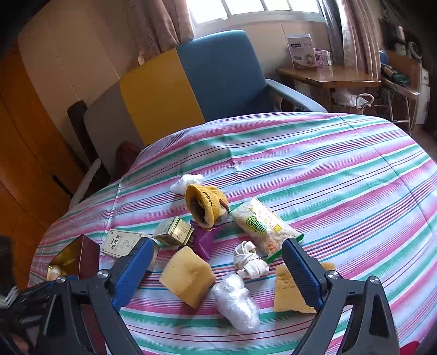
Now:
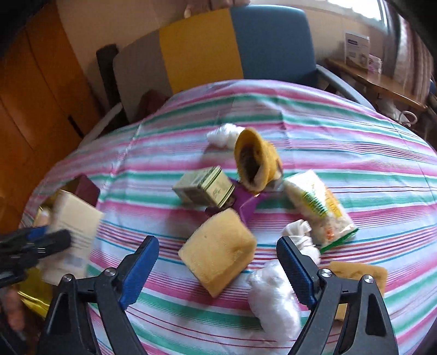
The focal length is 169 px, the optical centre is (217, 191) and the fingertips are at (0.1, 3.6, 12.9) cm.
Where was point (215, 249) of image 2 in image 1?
[180, 274]
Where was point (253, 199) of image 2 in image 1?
[208, 234]
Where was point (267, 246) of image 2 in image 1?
[227, 265]
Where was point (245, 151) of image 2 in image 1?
[193, 201]
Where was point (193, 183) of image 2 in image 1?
[163, 232]
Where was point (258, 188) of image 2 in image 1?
[209, 225]
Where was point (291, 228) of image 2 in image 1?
[238, 249]
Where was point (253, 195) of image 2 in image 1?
[207, 230]
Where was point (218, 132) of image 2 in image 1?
[178, 184]
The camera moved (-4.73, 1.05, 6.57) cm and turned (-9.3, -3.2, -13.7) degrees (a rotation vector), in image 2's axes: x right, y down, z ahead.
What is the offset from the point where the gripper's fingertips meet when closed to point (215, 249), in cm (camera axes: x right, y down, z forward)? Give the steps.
Match in image 1: (180, 274)
Lens distortion: too large to triangulate
Depth by eye ≈ 11.5 cm
Right of the camera ≈ -0.1 cm
Down from the camera ≈ 4.2 cm
From the fingertips = (right, down, depth) - fingertips = (-0.1, 4.2, 11.5) - (0.1, 3.6, 12.9) = (-0.2, 0.6, -1.4) cm
Between the fingers? yes
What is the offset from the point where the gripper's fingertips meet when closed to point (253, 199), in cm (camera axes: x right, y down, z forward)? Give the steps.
Match in image 1: (208, 234)
Lens distortion: small
With the camera's turn undone = (208, 234) rotated by (9.3, 3.2, 13.7) degrees = (211, 204)
Parallax in x = 211 - 253 = -42 px
Pixels from centre = 211 - 217 = -6 px
Depth = (focal length · move right - pixels from centre · move ahead) / parallax = (169 · (-4.73) - (-6) · 6.57) / (-42) = (-799.37 - (-39.42)) / (-42) = -759.95 / (-42) = 18.1 cm
Right of the camera = (x - centre x) · depth / focal length = (253 - 217) · 18.1 / 169 = 3.9 cm
Down from the camera = (y - centre y) · depth / focal length = (199 - 191) · 18.1 / 169 = 0.9 cm
From the fingertips = (right, down, depth) - fingertips = (3.9, 0.9, 18.1) - (0.1, 3.6, 12.9) = (3.8, -2.7, 5.2) cm
Between the fingers? no
